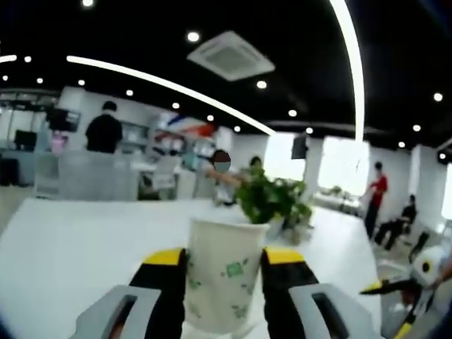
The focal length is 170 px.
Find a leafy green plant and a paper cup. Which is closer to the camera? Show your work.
Leafy green plant: at (263, 199), depth ≈ 66.0 cm
Paper cup: at (225, 249), depth ≈ 9.3 cm
Depths: 9.3 < 66.0
Answer: paper cup
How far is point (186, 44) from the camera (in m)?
2.074
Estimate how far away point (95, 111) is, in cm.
351.4
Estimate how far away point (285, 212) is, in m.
0.697
